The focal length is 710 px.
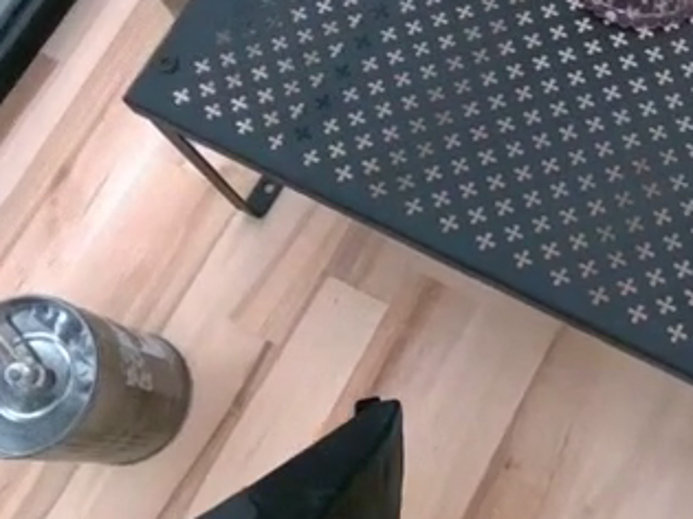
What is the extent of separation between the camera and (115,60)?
515 millimetres

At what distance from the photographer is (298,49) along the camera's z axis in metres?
0.320

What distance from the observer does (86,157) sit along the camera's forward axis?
497 millimetres

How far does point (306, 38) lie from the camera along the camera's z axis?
0.321 metres

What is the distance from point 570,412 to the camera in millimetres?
373

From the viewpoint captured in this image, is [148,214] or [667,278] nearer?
[667,278]

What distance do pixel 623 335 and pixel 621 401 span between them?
0.139 metres

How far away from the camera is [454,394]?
0.392 m

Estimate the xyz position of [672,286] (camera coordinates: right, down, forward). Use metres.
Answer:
(0.122, 0.010, 0.250)

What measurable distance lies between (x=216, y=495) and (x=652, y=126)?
30.1 centimetres

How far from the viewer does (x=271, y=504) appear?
0.237ft

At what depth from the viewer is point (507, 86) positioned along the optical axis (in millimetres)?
292

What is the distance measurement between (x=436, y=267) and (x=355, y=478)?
344 millimetres

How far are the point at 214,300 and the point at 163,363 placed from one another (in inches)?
2.06

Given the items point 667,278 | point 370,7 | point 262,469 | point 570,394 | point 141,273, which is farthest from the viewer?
point 141,273

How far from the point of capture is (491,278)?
0.268 metres

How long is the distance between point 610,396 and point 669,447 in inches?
1.66

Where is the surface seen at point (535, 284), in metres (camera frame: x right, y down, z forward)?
(0.072, 0.009, 0.263)

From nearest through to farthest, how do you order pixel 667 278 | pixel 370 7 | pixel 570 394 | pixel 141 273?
pixel 667 278, pixel 370 7, pixel 570 394, pixel 141 273

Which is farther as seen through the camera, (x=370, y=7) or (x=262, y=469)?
(x=262, y=469)

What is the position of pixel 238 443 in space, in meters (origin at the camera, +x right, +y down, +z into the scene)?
(-0.059, 0.104, 0.415)

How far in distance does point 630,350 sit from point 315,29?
18.9 centimetres

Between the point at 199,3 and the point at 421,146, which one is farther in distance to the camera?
the point at 199,3
